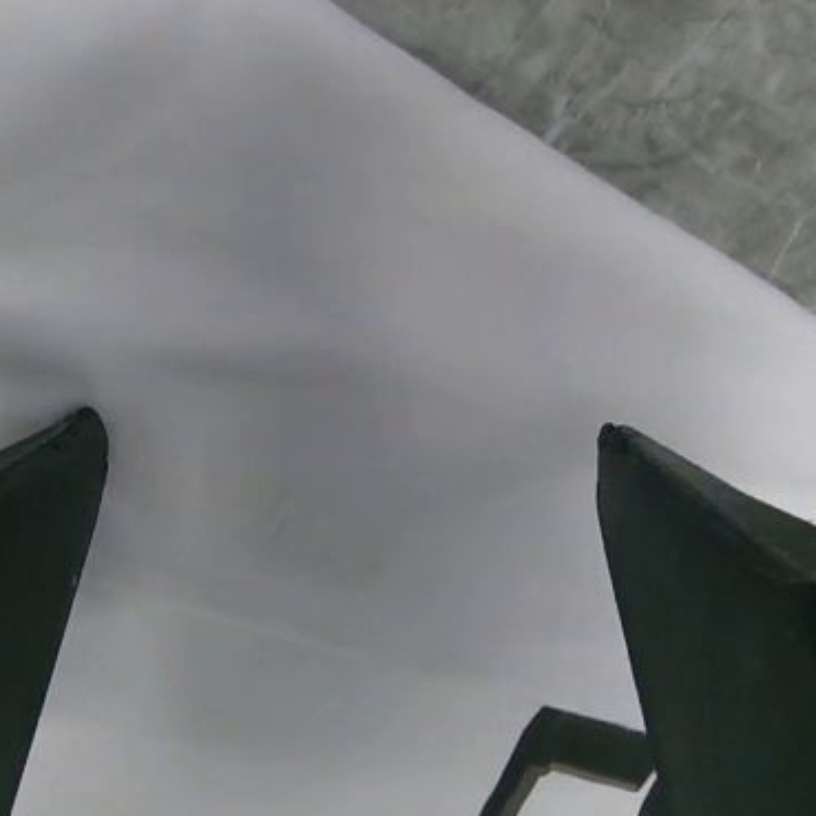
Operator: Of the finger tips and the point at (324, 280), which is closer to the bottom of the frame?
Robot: the finger tips
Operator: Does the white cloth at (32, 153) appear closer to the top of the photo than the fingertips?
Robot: yes
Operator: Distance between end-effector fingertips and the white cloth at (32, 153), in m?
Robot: 0.069 metres
